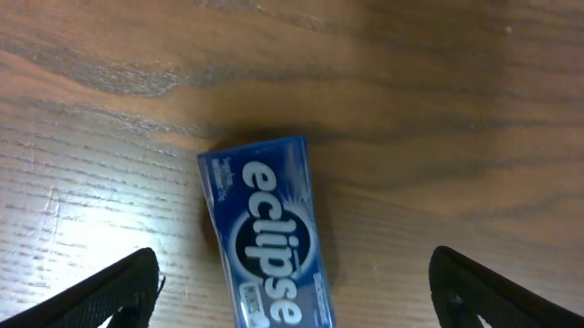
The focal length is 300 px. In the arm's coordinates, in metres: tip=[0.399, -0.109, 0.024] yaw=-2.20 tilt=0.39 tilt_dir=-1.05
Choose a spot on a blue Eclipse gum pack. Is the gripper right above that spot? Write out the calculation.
Blue Eclipse gum pack: at (269, 239)
Spot straight below the gripper: (283, 256)
Error right in the image ≈ -0.006 m
Error up in the image ≈ 0.006 m
Image right, in the arm's axes = (cos(yaw), sin(yaw)) = (cos(-2.20), sin(-2.20)) = (-0.589, -0.808)
Image up, in the arm's axes = (-sin(yaw), cos(yaw)) = (0.808, -0.589)
Move = error right × image right + error up × image up = -0.006 × (-0.589, -0.808) + 0.006 × (0.808, -0.589) = (0.008, 0.001) m
Target = tip + move = (0.399, -0.109) + (0.008, 0.001) = (0.407, -0.108) m
Length of the move = √(0.008² + 0.001²) = 0.008 m
Lined up (within 0.02 m)? 0.008 < 0.02, so yes
